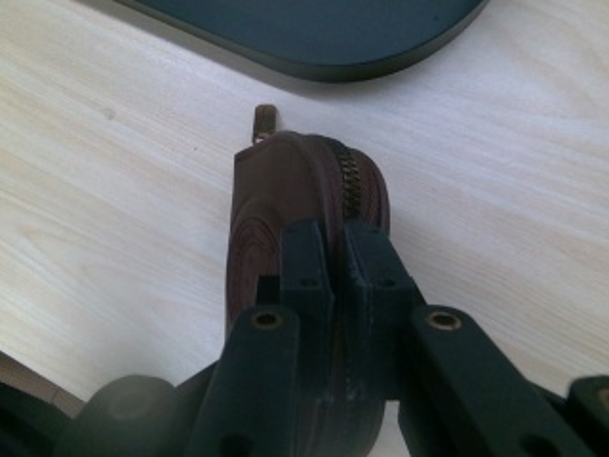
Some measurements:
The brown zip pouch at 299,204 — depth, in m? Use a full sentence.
The brown zip pouch at 299,204 has a depth from the camera of 0.130 m.
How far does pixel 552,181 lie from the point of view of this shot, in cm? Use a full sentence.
From the viewpoint of this photo, pixel 552,181 is 17.7 cm away.
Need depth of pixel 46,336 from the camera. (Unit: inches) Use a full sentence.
Measured from the camera, pixel 46,336 is 8.8 in away.
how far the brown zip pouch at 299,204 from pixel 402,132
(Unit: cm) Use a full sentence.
The real-world distance between the brown zip pouch at 299,204 and pixel 402,132 is approximately 7.9 cm.
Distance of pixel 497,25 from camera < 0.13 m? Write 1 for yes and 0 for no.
0
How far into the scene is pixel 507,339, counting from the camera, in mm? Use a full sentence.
From the lens, pixel 507,339 is about 187 mm away.
